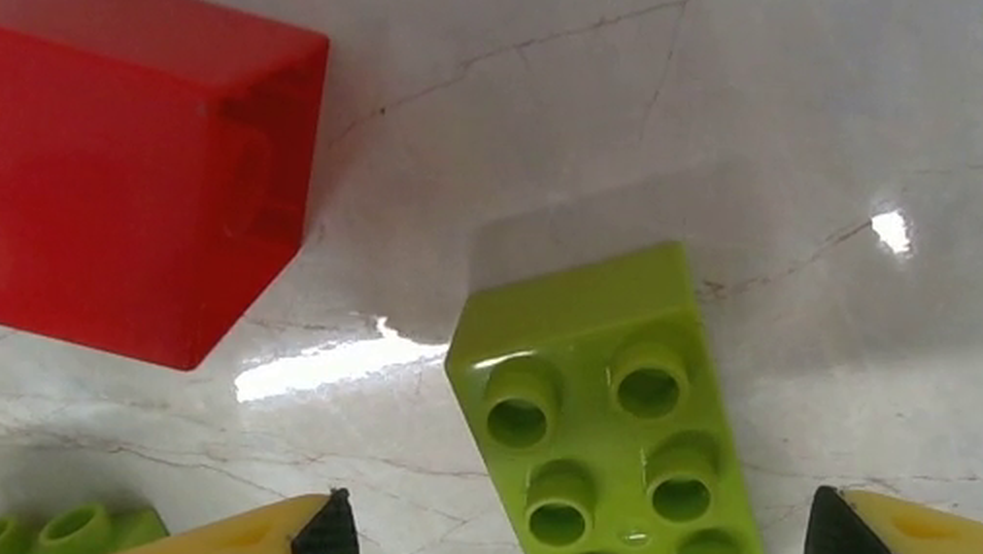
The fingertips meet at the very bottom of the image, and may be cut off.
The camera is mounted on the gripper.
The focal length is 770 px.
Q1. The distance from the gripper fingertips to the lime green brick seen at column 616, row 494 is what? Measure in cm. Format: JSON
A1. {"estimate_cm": 0.8}

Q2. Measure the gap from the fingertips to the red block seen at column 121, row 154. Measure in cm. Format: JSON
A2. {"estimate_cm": 6.5}

